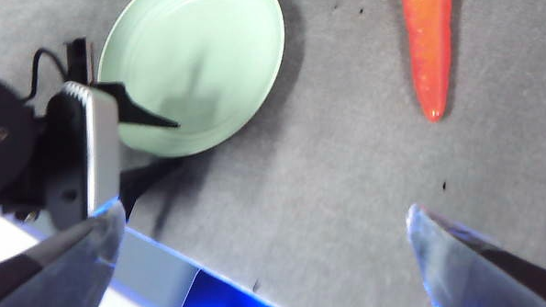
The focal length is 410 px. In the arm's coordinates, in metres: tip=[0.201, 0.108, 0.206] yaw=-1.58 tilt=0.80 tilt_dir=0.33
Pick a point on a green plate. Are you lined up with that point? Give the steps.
Green plate: at (194, 46)
Where the gripper would land, going straight down: (352, 263)
Offset right in the image ≈ -0.146 m
Offset up in the image ≈ 0.212 m
Image right, in the arm's axes = (cos(yaw), sin(yaw)) = (cos(-1.58), sin(-1.58)) = (-0.009, -1.000)
Image up, in the arm's axes = (-sin(yaw), cos(yaw)) = (1.000, -0.009)
Move = offset right × image right + offset up × image up = -0.146 × (-0.009, -1.000) + 0.212 × (1.000, -0.009) = (0.213, 0.144) m
Goal = tip + move = (0.201, 0.108) + (0.213, 0.144) = (0.414, 0.252) m
Distance to move = √(0.213² + 0.144²) = 0.257 m
Lined up (within 0.02 m)? 0.257 ≥ 0.02, so no
